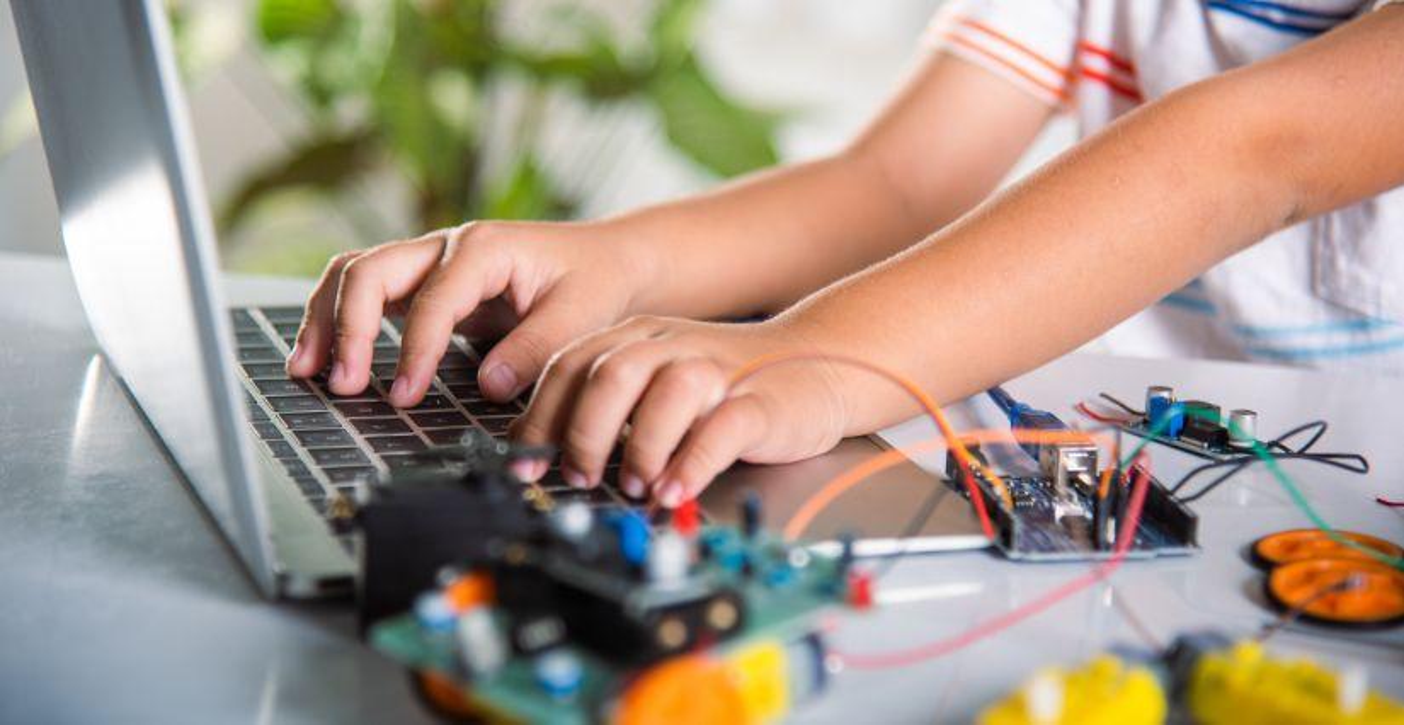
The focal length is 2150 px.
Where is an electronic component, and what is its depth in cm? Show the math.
Location: (1076, 526)
Edge pixels: (947, 482), (1197, 536)
Apparent size = √((1197 − 947)² + (536 − 482)²) = 256 px
True size ≈ 7.0 cm
Distance = focal length × true size ÷ apparent size = 2150 × 7.0 ÷ 256 = 58.8 cm
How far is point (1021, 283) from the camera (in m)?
0.668
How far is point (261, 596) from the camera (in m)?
0.548
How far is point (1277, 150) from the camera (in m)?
0.684
